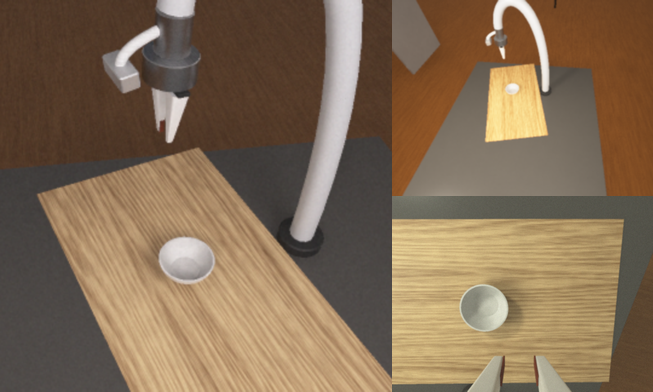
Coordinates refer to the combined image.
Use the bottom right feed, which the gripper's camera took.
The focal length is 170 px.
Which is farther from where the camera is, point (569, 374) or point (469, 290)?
point (569, 374)

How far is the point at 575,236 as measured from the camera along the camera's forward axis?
359 millimetres

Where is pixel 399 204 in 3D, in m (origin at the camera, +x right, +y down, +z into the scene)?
(-0.250, -0.182, 0.346)

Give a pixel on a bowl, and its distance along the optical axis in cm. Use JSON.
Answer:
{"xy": [484, 308], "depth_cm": 38.0}

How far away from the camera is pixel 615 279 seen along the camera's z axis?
0.38m

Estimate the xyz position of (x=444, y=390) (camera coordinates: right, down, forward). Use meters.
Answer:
(-0.192, 0.239, 0.420)

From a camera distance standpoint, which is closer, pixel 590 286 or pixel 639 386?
pixel 590 286

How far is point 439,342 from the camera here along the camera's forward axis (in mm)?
397

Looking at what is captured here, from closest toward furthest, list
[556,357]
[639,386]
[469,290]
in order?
[469,290], [556,357], [639,386]

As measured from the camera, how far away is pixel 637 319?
120.8 cm

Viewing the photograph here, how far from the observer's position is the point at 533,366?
0.41 m

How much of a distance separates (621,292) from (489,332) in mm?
313

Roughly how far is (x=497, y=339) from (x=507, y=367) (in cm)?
7.5

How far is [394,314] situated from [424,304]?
7.2cm

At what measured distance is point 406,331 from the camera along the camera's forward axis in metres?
0.39

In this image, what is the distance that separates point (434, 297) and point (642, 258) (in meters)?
0.47

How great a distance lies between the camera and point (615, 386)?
1298 millimetres

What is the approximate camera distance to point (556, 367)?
1.348 feet
